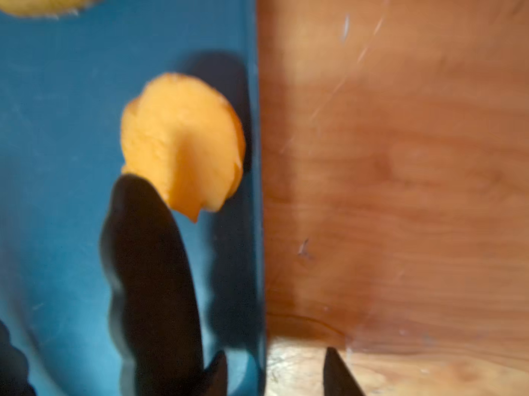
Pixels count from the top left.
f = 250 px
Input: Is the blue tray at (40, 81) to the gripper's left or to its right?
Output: For the blue tray at (40, 81), it's left.
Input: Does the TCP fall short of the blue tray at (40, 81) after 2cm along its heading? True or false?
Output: true
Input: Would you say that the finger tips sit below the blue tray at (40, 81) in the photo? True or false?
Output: True.
